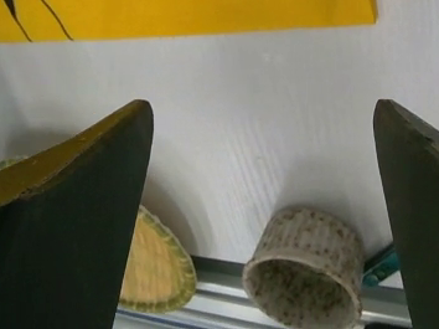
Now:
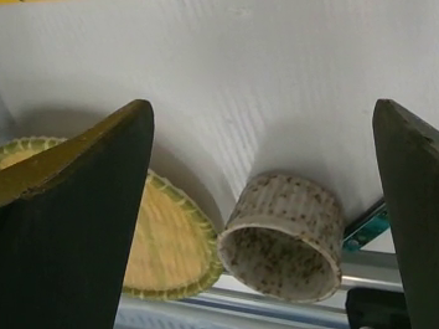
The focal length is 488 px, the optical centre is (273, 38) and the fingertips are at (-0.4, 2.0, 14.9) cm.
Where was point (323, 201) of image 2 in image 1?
[344, 236]
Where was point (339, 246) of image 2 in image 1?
[359, 281]
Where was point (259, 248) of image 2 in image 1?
[281, 280]
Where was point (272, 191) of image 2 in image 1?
[296, 225]
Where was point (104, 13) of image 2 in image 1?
[147, 53]
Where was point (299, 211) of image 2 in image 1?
[323, 245]
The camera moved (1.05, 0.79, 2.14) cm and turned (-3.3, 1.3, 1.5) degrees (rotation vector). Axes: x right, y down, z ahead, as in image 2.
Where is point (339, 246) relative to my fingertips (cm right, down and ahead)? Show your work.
In image 1: (359, 281)
Lens distortion: small, but the point shifts too little to triangulate reliably
Depth by eye: about 26.6 cm
Right of the camera = (x - centre x) * depth / focal length = (339 - 273) * 26.6 / 488 = 3.6 cm
Down from the camera = (y - centre y) * depth / focal length = (246 - 38) * 26.6 / 488 = 11.3 cm
From the fingertips = (right, down, depth) - fingertips = (3.6, 11.3, 26.6) - (-0.4, 2.0, 14.9) = (4.0, 9.3, 11.7) cm
Between the fingers? no
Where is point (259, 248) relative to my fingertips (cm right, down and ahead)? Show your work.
In image 1: (281, 280)
Lens distortion: small
With the camera's turn undone = (281, 280) rotated by (3.3, -1.3, -1.5) degrees = (276, 246)
Shift in x = 276 - 259 = 17 px
Pixels from centre = 276 - 273 = 3 px
Depth = (focal length * move right - pixels from centre * move ahead) / shift = (488 * 1.05 - 3 * 2.14) / 17 = (512.4 - 6.42) / 17 = 505.98 / 17 = 29.8 cm
Right of the camera = (x - centre x) * depth / focal length = (259 - 273) * 29.8 / 488 = -0.9 cm
Down from the camera = (y - centre y) * depth / focal length = (248 - 38) * 29.8 / 488 = 12.8 cm
From the fingertips = (right, down, depth) - fingertips = (-0.9, 12.8, 29.8) - (-0.4, 2.0, 14.9) = (-0.5, 10.8, 14.9) cm
Between the fingers? no
